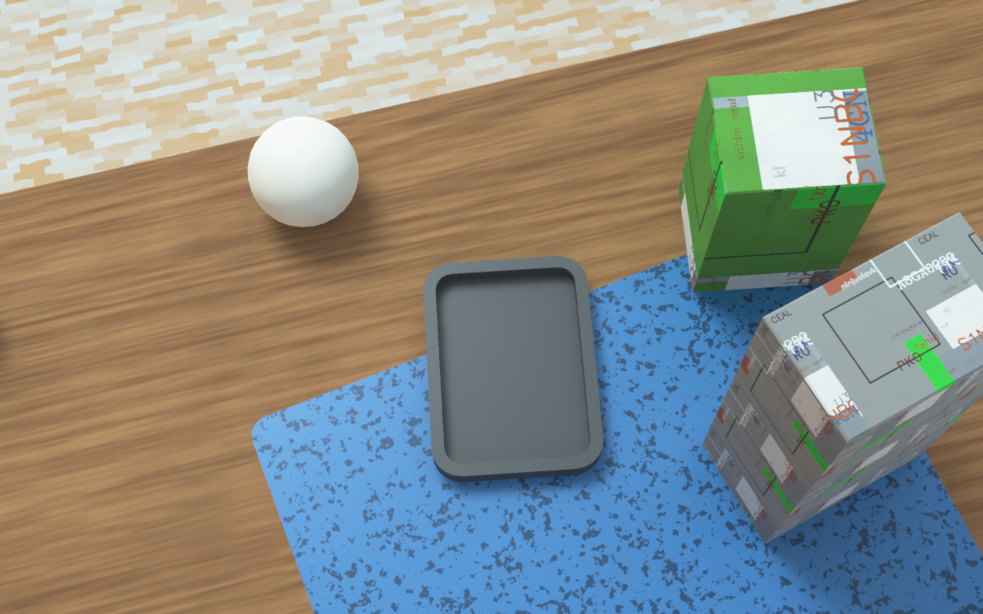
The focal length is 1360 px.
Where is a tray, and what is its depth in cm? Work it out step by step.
Position in the image: (511, 369)
Edges: (505, 259), (519, 478)
Apparent span = √((519 − 505)² + (478 − 259)²) = 219 px
Actual span ≈ 11.5 cm
Distance from the camera = focal length × actual span ÷ apparent span = 1360 × 11.5 ÷ 219 = 71.4 cm
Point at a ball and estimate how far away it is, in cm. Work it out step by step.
Position in the image: (302, 171)
Edges: (248, 171), (358, 171)
Apparent span = 358 − 248 = 110 px
Actual span ≈ 5.5 cm
Distance from the camera = focal length × actual span ÷ apparent span = 1360 × 5.5 ÷ 110 = 68.0 cm
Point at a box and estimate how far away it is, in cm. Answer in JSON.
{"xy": [853, 379], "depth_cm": 50.9}
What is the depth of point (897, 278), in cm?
52.4
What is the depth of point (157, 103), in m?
1.647
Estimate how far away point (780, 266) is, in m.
0.684
